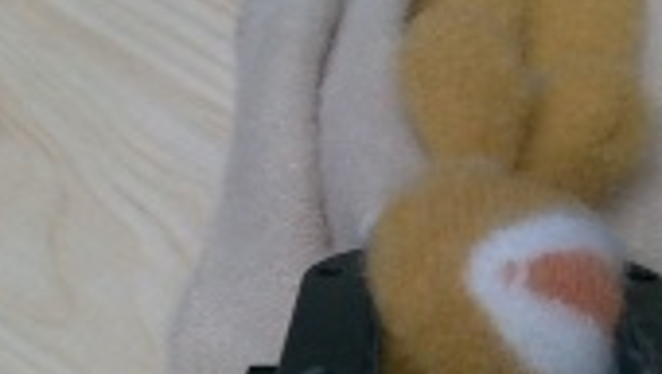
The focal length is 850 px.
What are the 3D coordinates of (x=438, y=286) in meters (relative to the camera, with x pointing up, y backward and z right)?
(-0.010, -0.082, 0.011)

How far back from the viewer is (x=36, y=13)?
22.5 cm

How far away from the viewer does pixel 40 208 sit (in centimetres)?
18.9

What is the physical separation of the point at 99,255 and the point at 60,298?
0.46 inches

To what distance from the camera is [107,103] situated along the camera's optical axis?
0.664ft

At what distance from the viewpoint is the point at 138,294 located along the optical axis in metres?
0.17

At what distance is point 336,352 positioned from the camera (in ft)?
0.26

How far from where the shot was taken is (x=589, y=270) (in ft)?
0.27

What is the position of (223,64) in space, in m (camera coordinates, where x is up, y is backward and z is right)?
(0.028, -0.203, -0.025)

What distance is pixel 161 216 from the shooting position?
181mm

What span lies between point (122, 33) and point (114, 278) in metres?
0.07

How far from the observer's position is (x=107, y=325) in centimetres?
16.9

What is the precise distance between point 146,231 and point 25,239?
0.03 m

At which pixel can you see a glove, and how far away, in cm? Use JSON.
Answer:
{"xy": [484, 356], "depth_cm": 7.9}

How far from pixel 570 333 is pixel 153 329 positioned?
10.6cm
